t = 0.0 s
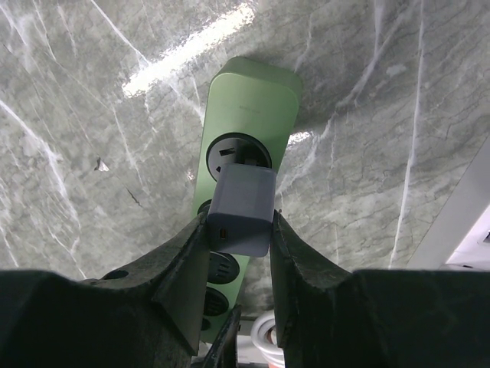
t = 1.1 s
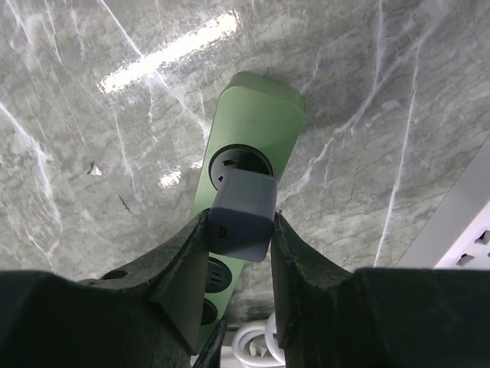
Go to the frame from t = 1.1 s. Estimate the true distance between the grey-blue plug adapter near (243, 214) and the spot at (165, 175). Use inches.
Somewhere around 4.2 inches.

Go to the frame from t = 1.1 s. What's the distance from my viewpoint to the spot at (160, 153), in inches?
8.1 inches from the camera.

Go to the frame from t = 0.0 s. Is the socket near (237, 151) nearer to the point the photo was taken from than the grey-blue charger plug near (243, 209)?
No

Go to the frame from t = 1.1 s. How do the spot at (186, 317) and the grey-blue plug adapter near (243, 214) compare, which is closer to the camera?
It looks like the spot at (186, 317) is nearer.

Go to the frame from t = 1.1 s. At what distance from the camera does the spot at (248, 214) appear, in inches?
I'd say 5.0 inches.

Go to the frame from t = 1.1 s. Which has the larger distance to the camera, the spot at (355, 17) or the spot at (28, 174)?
The spot at (28, 174) lies farther out.

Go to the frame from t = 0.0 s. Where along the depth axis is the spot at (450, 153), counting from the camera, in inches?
Roughly 6.8 inches.

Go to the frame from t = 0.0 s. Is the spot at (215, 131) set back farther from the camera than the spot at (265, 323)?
No

